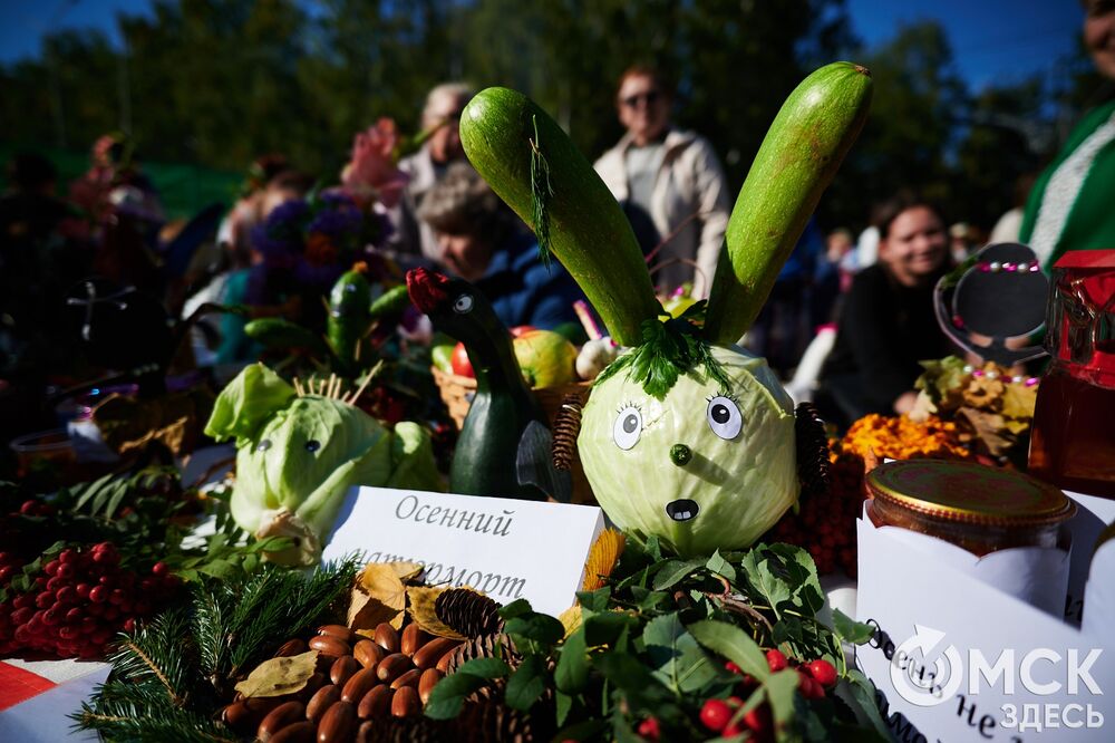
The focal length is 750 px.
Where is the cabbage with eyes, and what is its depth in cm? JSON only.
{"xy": [694, 453], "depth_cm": 41.4}
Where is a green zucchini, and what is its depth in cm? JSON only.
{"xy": [785, 192], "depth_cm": 42.4}
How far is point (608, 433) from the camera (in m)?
0.438
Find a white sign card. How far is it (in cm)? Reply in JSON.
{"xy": [474, 541], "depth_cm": 45.6}
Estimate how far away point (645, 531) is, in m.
0.448
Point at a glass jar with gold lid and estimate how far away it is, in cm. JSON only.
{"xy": [967, 504], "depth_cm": 33.6}
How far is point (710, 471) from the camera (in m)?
0.416
